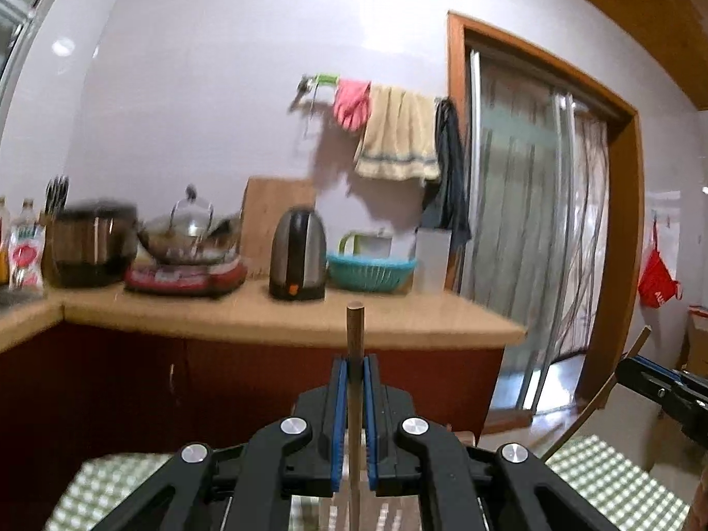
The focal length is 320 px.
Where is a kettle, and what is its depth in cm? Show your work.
Position in the image: (299, 242)
Opposite edges: (296, 300), (300, 206)
Size in pixels = sqrt((300 - 296)^2 + (300 - 206)^2) = 94 px
Physical size: about 22.2 cm
Distance = focal length * physical size / size in pixels = 320 * 22.2 / 94 = 75.6 cm
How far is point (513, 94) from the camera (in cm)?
140.7
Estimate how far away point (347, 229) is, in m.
1.16
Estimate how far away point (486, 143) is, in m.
1.45
